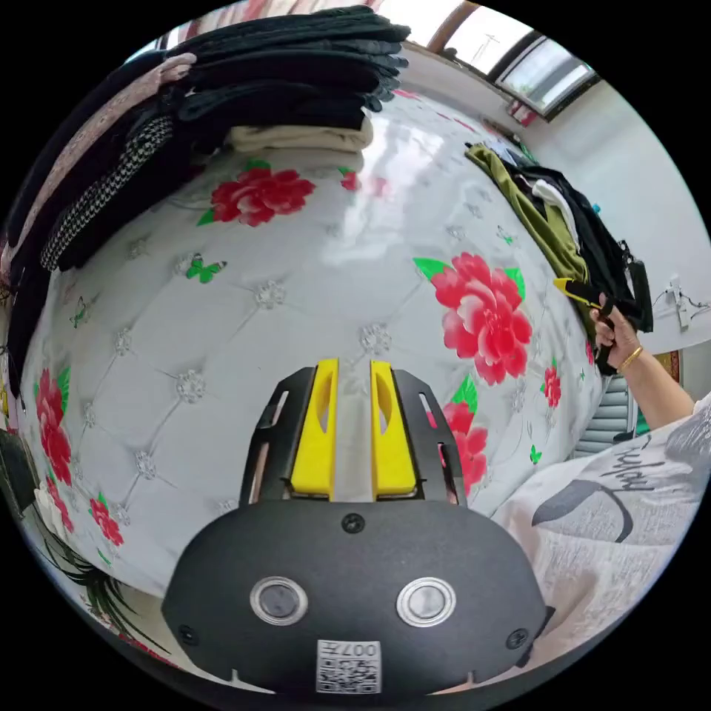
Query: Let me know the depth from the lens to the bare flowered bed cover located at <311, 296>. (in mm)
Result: About 194 millimeters.
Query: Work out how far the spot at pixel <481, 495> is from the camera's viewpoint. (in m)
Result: 0.203 meters from the camera.
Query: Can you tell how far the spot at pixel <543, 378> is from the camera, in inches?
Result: Somewhere near 10.2 inches.
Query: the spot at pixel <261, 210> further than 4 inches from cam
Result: Yep.
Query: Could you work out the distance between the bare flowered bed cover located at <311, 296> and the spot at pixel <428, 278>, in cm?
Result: 13.8 centimeters
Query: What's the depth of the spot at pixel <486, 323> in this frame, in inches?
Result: Somewhere near 9.4 inches.
